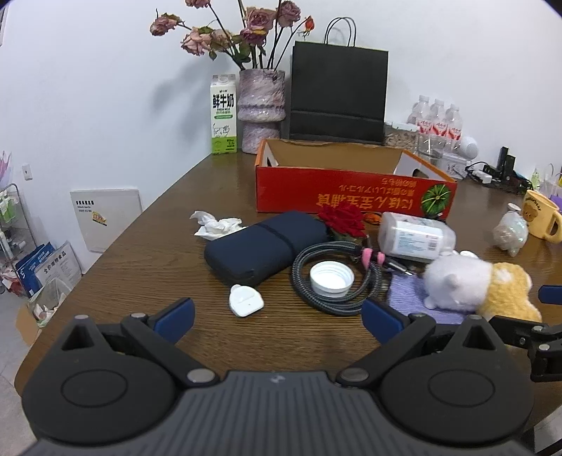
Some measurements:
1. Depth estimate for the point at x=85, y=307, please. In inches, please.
That's 8.1 in.
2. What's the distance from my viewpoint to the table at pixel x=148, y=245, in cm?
I'd estimate 30.8 cm.
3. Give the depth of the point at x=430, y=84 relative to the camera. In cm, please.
The camera is 63.3 cm from the point at x=430, y=84.
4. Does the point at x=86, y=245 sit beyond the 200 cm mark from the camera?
No
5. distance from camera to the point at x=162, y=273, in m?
The depth is 0.263 m.
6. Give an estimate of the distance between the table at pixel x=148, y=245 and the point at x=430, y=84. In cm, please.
Around 88.1 cm.
